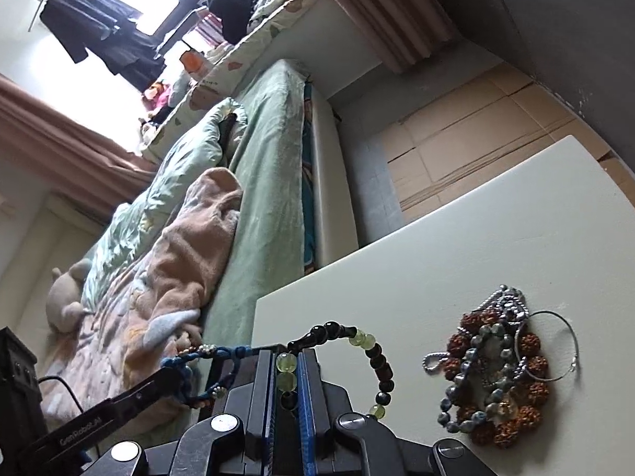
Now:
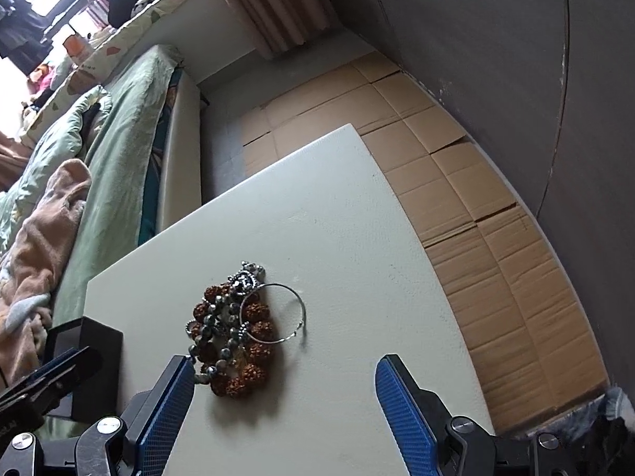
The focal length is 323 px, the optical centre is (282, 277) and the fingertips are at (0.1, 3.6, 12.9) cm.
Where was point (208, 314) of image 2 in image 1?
[472, 348]
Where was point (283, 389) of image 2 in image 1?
[555, 433]
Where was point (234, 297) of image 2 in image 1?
[506, 327]
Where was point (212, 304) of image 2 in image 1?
[475, 336]
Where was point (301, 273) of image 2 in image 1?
[567, 298]
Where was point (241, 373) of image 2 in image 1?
[513, 418]
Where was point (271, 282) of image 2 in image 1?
[538, 309]
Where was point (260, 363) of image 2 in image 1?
[538, 405]
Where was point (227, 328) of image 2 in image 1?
[490, 364]
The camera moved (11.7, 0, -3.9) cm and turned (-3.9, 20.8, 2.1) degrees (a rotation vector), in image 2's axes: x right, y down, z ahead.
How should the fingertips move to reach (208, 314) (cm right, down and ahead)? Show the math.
Match in image 1: (472, 348)
Lens distortion: too large to triangulate
Depth by eye: about 26.5 cm
Right of the camera = (x - centre x) * depth / focal length = (208 - 282) * 26.5 / 323 = -6.1 cm
Down from the camera = (y - centre y) * depth / focal length = (314 - 277) * 26.5 / 323 = 3.0 cm
Offset = (right, down, depth) - fingertips = (-6.1, 3.0, 26.5) - (0.1, 3.6, 12.9) = (-6.2, -0.6, 13.6) cm
Would the fingertips close on that exact spot? no
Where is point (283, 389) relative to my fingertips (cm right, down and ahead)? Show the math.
Match in image 1: (555, 433)
Lens distortion: too large to triangulate
Depth by eye: about 22.8 cm
Right of the camera: about 0.0 cm
Down from the camera: about 8.2 cm
Offset = (right, down, depth) - fingertips = (0.0, 8.2, 22.8) - (0.1, 3.6, 12.9) = (-0.1, 4.6, 9.9) cm
Would the fingertips close on that exact spot? no
